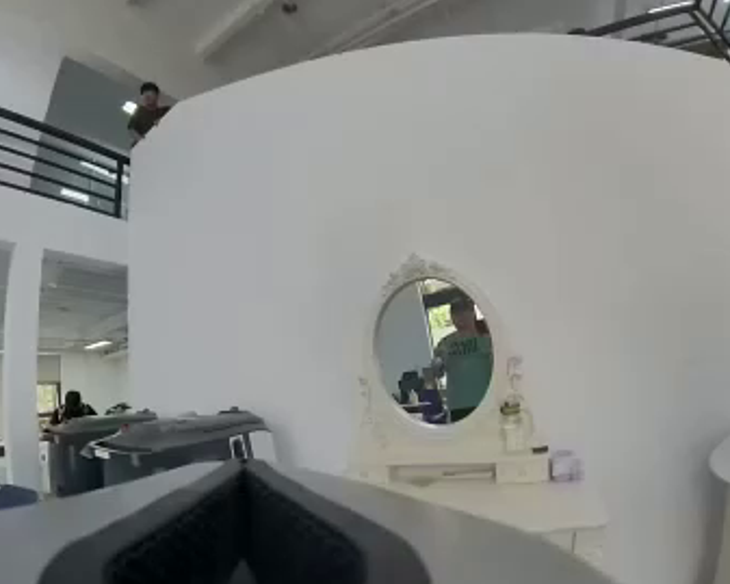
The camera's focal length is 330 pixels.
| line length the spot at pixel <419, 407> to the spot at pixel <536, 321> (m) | 0.54 |
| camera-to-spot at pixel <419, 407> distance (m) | 1.32 |
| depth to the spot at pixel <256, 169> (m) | 1.84 |
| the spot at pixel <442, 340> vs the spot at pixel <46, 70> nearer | spot at pixel <442, 340> |
